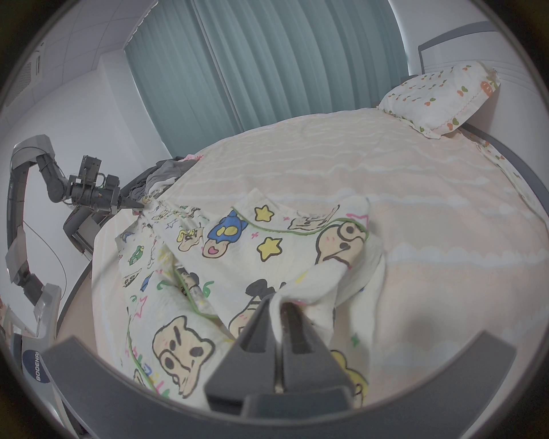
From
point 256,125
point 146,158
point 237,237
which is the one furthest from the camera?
point 146,158

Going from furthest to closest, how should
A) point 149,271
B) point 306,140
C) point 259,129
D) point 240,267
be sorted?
point 259,129, point 306,140, point 149,271, point 240,267

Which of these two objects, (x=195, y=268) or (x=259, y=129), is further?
(x=259, y=129)

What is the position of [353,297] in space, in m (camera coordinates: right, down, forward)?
(0.052, 0.050, 0.083)

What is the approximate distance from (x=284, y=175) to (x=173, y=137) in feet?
8.296

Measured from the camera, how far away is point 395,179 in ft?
0.533

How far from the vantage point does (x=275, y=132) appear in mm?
718

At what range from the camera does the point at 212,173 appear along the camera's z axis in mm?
448

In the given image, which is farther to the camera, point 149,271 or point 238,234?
point 149,271

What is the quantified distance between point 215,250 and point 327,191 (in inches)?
5.97

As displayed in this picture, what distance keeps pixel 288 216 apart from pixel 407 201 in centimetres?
14.0

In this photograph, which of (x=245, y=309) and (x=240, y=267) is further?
(x=240, y=267)

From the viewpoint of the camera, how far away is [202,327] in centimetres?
7.2

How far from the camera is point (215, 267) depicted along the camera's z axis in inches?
4.51

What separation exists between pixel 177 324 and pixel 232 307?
3.7 cm

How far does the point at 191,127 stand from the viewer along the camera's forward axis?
5.401 feet

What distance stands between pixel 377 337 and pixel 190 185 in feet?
1.692

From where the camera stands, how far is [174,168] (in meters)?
0.604

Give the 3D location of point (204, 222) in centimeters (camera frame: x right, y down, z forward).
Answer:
(-9.2, 0.4, 18.4)

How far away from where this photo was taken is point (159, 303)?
0.279 ft

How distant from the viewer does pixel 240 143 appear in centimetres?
77.1

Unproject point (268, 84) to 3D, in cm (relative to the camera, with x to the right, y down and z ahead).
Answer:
(-5.1, -126.9, 108.3)

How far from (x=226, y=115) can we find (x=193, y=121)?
21.92 inches
